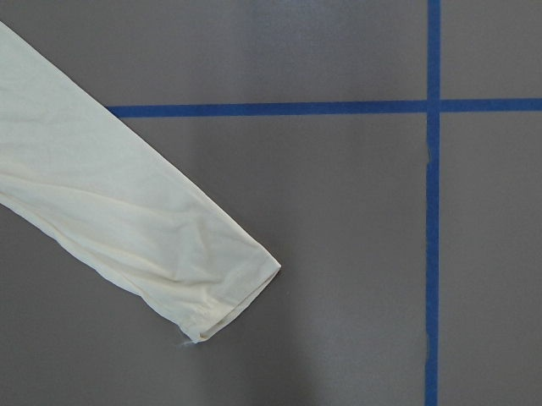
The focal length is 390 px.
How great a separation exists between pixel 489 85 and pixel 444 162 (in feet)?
0.23

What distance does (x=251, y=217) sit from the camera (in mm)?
326

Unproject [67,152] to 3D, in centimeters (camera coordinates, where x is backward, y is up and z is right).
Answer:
(-33.5, 4.2, -17.5)

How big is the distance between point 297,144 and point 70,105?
0.644 ft

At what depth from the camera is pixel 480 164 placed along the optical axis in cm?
30.9

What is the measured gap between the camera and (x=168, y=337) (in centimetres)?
33.3

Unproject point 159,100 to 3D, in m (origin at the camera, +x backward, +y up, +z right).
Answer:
(-0.329, 0.085, -0.094)

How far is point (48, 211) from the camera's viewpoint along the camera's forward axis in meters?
0.34

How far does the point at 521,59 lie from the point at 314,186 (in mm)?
189

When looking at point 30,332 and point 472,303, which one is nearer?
point 472,303

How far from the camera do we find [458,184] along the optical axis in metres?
0.31

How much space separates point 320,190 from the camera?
320 millimetres

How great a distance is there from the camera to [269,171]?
32.3 centimetres

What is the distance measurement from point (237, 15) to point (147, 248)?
0.21 m

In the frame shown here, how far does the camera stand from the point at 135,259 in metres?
0.33

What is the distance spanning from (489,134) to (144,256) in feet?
0.97

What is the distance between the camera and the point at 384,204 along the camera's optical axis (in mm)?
316

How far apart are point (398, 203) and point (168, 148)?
19.5 centimetres

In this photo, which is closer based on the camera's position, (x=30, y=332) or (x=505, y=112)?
(x=505, y=112)

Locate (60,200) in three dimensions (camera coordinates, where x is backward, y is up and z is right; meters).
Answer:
(-0.333, 0.001, -0.180)

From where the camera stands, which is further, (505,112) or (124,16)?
(124,16)
